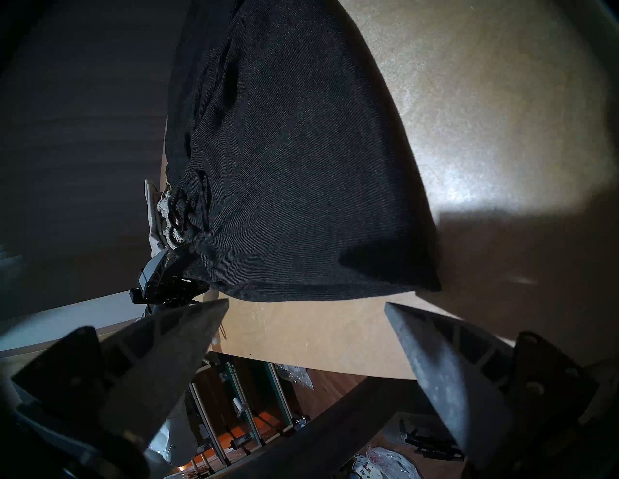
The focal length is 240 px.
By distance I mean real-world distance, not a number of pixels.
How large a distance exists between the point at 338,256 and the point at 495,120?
0.107 m

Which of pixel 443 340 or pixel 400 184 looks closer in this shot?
pixel 443 340

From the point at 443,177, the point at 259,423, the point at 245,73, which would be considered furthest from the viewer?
the point at 259,423

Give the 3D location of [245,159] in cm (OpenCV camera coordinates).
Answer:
(-6.1, -7.9, 23.3)

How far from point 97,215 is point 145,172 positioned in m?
0.612

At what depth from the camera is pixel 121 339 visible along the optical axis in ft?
0.205

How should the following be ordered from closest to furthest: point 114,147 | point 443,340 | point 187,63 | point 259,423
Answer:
point 443,340, point 187,63, point 114,147, point 259,423

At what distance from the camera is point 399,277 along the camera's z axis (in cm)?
12.0

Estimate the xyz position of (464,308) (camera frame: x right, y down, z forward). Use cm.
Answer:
(7.8, 3.5, 10.8)

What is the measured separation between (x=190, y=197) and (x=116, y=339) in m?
0.367

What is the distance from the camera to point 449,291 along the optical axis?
11.3cm

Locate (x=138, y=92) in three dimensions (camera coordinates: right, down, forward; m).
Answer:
(-0.745, -0.647, 0.893)

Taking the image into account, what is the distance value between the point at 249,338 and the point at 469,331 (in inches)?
13.38

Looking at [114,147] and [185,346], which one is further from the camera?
[114,147]

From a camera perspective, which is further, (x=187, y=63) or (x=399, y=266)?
(x=187, y=63)

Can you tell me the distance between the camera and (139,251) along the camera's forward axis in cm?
223.0

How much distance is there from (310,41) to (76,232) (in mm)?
2358

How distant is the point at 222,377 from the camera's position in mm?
1827

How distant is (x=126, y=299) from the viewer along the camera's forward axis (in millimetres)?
1482

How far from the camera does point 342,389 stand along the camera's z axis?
1418 mm

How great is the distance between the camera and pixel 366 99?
0.116 metres

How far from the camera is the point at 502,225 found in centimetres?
9.0

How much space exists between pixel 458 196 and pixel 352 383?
5.005ft
